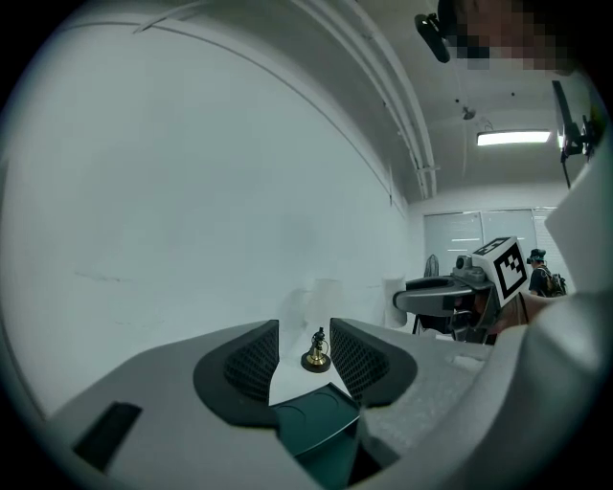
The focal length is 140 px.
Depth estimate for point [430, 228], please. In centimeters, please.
Close to 238.7 cm.

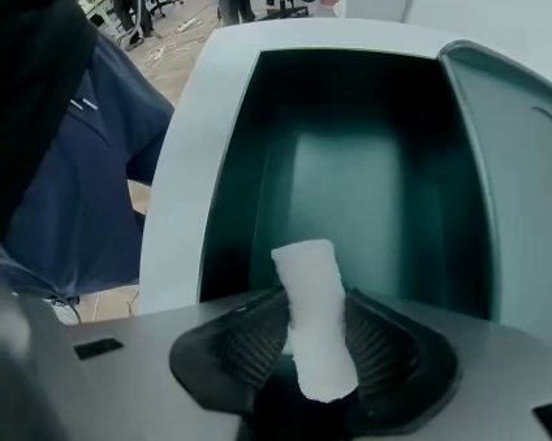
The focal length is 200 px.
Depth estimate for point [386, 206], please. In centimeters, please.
Close to 13.8 cm.

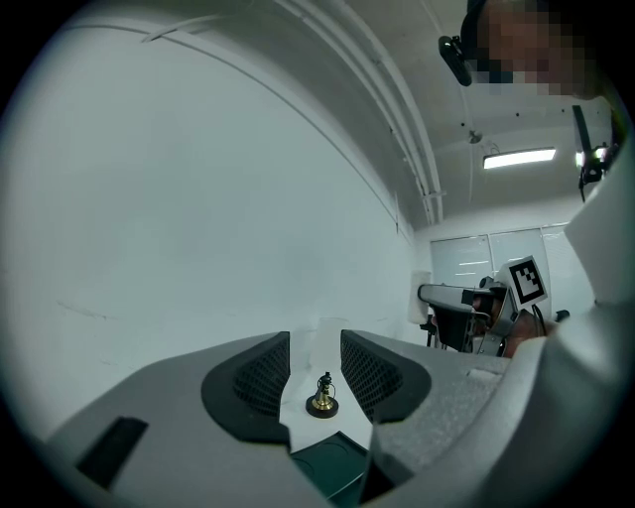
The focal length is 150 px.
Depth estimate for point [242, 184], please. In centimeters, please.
Close to 46.3 cm.

